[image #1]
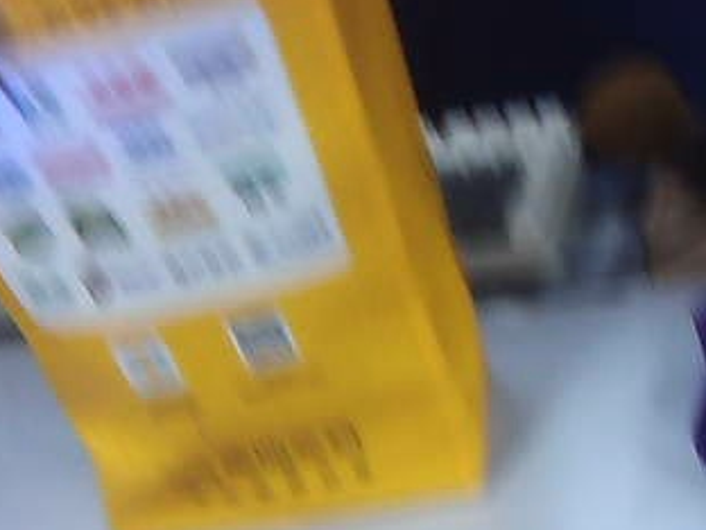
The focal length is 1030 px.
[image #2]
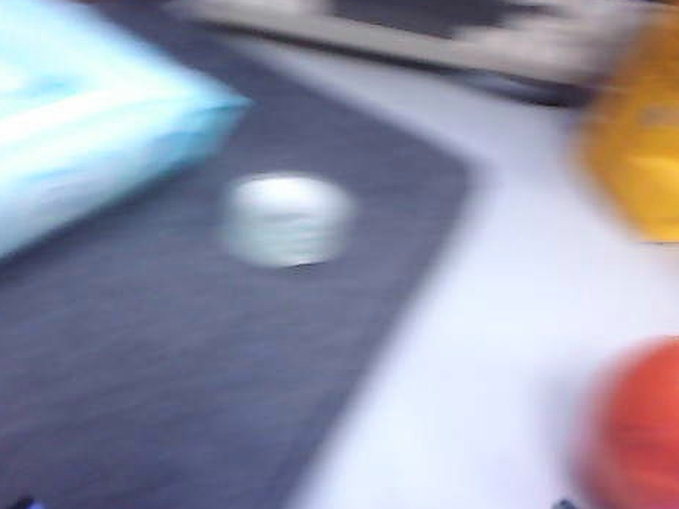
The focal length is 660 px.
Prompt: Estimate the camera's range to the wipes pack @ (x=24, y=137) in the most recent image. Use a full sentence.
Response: The wipes pack @ (x=24, y=137) in the most recent image appears at a camera distance of 9.5 inches.

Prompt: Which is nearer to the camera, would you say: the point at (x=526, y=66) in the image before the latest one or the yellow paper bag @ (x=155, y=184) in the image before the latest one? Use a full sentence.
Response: Looking at the point at (x=526, y=66) in the image before the latest one and the yellow paper bag @ (x=155, y=184) in the image before the latest one, the camera sits closer to the yellow paper bag @ (x=155, y=184) in the image before the latest one.

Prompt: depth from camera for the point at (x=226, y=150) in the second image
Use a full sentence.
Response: The distance from the camera to the point at (x=226, y=150) in the second image is 13.2 inches.

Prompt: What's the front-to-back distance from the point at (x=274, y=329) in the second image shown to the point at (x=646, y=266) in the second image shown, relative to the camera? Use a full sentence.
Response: The range offset of the point at (x=646, y=266) in the second image shown beyond the point at (x=274, y=329) in the second image shown is 5.6 inches.

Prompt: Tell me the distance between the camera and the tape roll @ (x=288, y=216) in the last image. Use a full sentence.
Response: The tape roll @ (x=288, y=216) in the last image is at a depth of 11.1 inches.

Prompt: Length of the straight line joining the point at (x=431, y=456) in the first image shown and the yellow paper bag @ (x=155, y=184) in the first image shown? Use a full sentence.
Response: The Euclidean distance from the point at (x=431, y=456) in the first image shown to the yellow paper bag @ (x=155, y=184) in the first image shown measures 5.6 inches.

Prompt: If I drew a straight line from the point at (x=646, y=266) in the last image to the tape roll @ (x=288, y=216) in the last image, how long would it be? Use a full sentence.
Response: A straight line from the point at (x=646, y=266) in the last image to the tape roll @ (x=288, y=216) in the last image would be 9.3 inches long.

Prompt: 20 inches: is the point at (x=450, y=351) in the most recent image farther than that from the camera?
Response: No.

